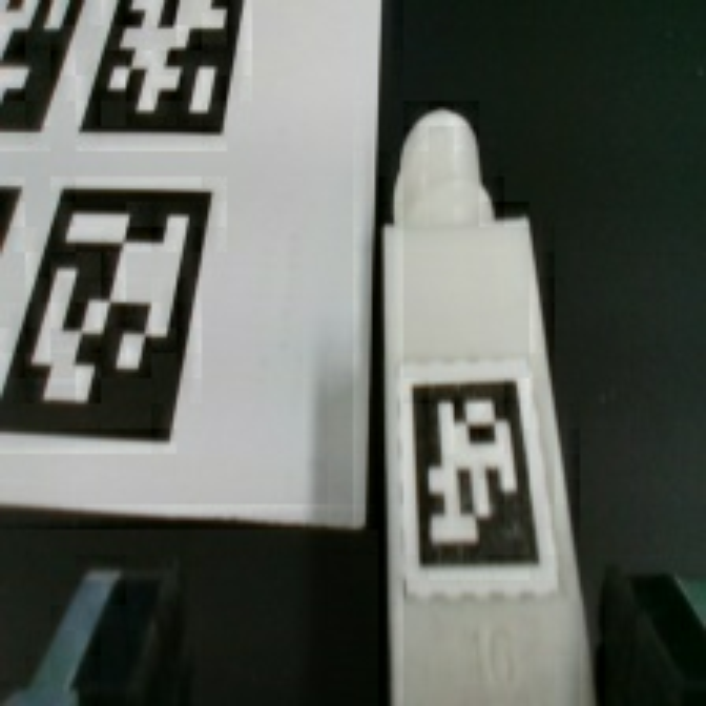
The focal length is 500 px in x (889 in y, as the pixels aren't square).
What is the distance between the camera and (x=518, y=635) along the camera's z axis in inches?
2.61

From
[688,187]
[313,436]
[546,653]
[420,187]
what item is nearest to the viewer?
[546,653]

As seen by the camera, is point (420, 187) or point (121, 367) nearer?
point (420, 187)

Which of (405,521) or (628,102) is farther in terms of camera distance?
(628,102)

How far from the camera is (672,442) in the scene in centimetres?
11.8

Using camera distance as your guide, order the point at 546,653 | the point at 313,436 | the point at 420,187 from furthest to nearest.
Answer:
the point at 313,436
the point at 420,187
the point at 546,653

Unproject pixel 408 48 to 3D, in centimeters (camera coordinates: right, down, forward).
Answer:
(1.7, -5.8, 17.1)

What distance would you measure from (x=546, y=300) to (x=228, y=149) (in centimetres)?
9.9

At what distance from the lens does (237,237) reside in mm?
146

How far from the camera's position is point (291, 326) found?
0.134 m

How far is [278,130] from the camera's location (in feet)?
0.525

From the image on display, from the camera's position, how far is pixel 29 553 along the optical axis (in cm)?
11.7

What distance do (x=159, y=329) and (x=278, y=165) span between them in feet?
0.149

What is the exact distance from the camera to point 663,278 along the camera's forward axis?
0.134 metres

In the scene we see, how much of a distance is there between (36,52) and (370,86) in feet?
0.399

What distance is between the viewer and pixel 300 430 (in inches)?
4.87

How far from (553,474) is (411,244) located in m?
0.032

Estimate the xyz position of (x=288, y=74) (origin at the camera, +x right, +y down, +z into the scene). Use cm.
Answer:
(-2.4, -5.2, 16.9)

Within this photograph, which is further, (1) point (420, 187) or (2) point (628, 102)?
(2) point (628, 102)

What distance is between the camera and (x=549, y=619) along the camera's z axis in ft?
0.218

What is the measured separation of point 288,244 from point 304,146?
2.3 cm

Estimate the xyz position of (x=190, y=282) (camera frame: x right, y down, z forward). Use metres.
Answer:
(-0.047, -0.010, 0.141)

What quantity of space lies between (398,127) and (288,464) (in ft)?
0.241
